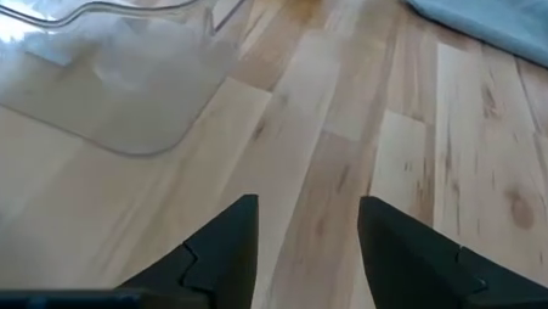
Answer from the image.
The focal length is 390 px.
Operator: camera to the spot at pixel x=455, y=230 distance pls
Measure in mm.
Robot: It's 253 millimeters away.
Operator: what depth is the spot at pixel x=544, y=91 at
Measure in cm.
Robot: The depth is 39.2 centimeters.
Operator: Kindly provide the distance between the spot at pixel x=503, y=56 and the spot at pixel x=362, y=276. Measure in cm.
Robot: The distance is about 33.8 centimeters.
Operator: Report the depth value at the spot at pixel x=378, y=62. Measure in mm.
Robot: It's about 366 millimeters away.
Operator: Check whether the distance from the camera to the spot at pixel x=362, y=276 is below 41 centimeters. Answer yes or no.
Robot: yes
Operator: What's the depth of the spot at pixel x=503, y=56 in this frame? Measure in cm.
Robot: 42.5 centimeters, roughly.
